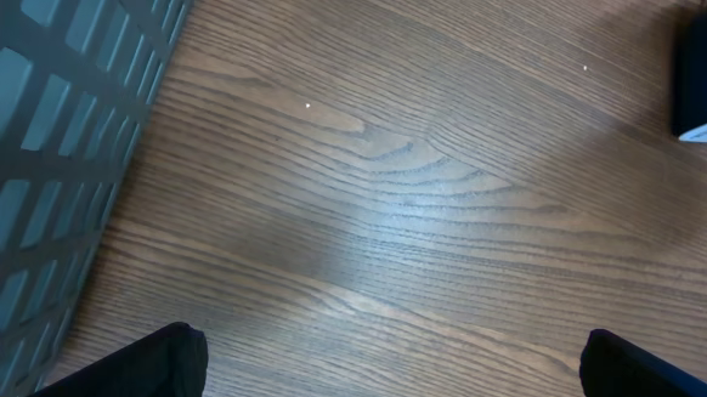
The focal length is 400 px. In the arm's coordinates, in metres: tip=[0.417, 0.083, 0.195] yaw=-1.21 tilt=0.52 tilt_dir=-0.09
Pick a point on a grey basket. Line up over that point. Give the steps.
Grey basket: pixel (88, 37)
Where the gripper would land: (322, 254)
Error right in the image ≈ -0.092 m
Error up in the image ≈ 0.093 m
Image right, in the arm's axes = (cos(yaw), sin(yaw)) = (cos(-1.21), sin(-1.21)) = (0.353, -0.936)
Image up, in the arm's axes = (-sin(yaw), cos(yaw)) = (0.936, 0.353)
Move = error right × image right + error up × image up = -0.092 × (0.353, -0.936) + 0.093 × (0.936, 0.353) = (0.055, 0.119) m
Target = tip + move = (0.417, 0.083) + (0.055, 0.119) = (0.472, 0.202) m
Length of the move = √(0.055² + 0.119²) = 0.131 m
Lined up to begin with (within 0.02 m)? 0.131 ≥ 0.02, so no
